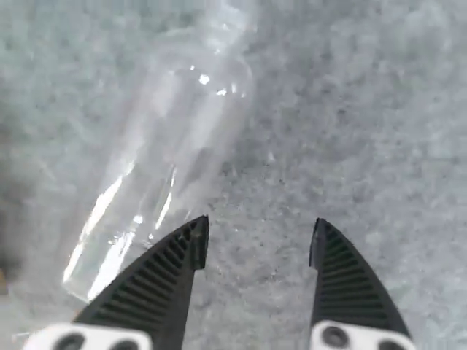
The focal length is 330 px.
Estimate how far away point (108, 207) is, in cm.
14.5
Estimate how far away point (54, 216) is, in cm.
14.5
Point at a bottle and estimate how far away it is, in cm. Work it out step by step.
Position in the image: (185, 114)
Endpoints: (118, 133), (215, 175)
Size in pixels = sqrt((215 - 118)^2 + (175 - 133)^2) = 106 px
Actual size ≈ 4.4 cm
Distance from the camera = focal length * actual size / size in pixels = 330 * 4.4 / 106 = 13.7 cm
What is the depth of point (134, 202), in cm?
14.4
